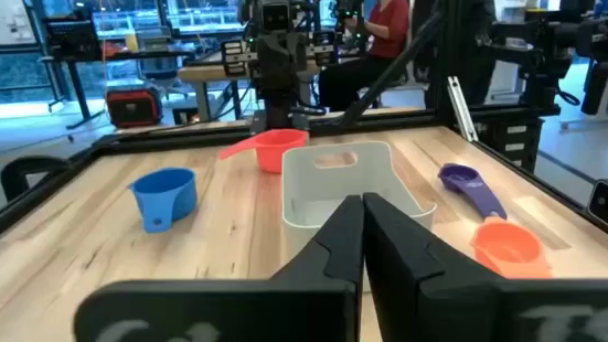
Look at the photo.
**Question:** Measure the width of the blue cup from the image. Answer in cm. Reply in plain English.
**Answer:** Something like 7.4 centimeters.

